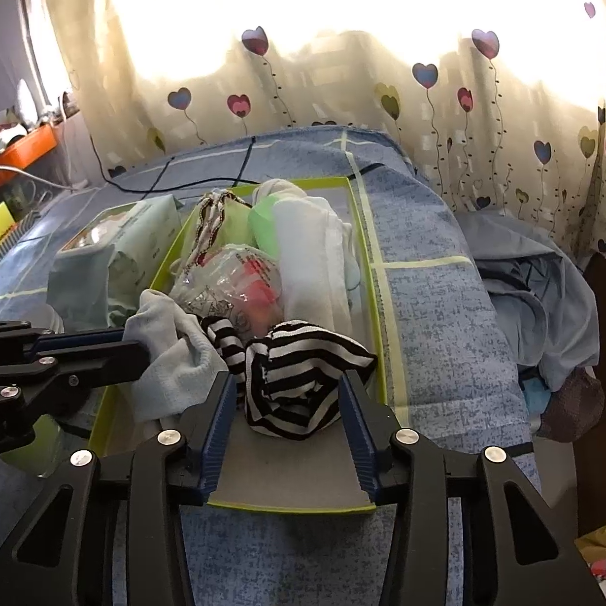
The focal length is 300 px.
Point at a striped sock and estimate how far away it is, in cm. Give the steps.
Pixel: (291, 374)
Edge pixels: (283, 438), (289, 320)
Size in pixels = √((289 − 283)² + (438 − 320)²) = 118 px
True size ≈ 5.9 cm
Distance from the camera = focal length × true size ÷ size in pixels = 300 × 5.9 ÷ 118 = 15.0 cm
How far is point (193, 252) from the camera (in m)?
0.201
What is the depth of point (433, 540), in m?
0.040
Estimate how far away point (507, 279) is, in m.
0.465
